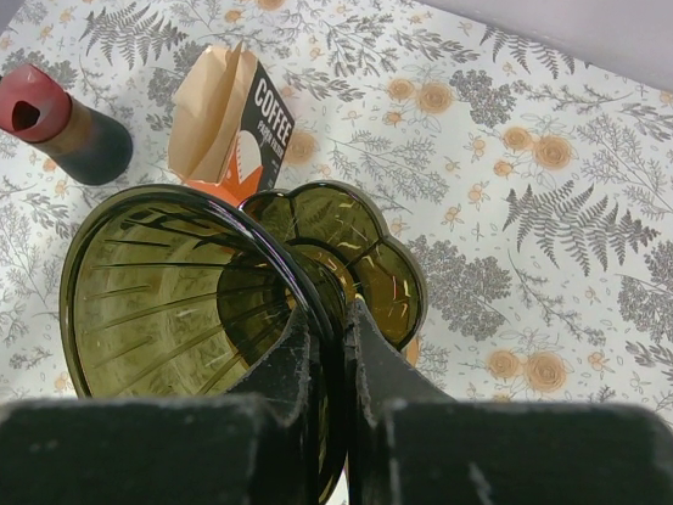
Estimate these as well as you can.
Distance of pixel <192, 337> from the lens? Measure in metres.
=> 0.188 m
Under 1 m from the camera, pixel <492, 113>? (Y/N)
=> Y
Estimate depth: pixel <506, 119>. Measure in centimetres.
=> 54.1 cm
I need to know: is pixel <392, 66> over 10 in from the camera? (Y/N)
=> Y
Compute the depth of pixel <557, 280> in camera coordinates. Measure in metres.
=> 0.494 m
